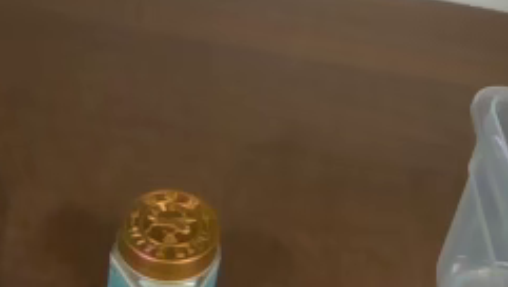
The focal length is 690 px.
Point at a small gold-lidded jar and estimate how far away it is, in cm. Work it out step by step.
Position in the image: (167, 247)
Opposite edges: (110, 260), (215, 270)
Apparent size = sqrt((215 - 110)^2 + (270 - 260)^2) = 105 px
Physical size ≈ 4.0 cm
Depth = focal length * physical size / apparent size = 690 * 4.0 / 105 = 26.3 cm
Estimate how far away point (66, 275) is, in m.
0.29
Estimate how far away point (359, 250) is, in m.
0.34
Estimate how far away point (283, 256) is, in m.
0.33
